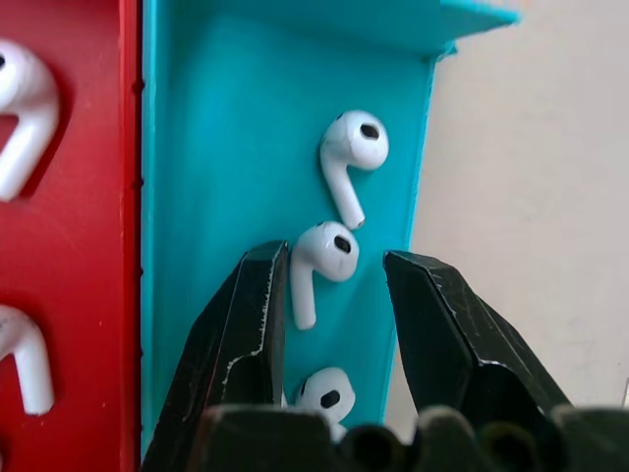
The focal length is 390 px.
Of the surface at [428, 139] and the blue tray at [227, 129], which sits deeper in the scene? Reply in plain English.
Comparing the surface at [428, 139] with the blue tray at [227, 129], the object at greater depth is the surface at [428, 139].
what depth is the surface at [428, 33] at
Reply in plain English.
Along the camera's viewing axis, the surface at [428, 33] is 0.096 metres out.
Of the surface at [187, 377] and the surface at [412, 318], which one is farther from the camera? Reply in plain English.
Between the surface at [412, 318] and the surface at [187, 377], the greater distance from the camera belongs to the surface at [412, 318].
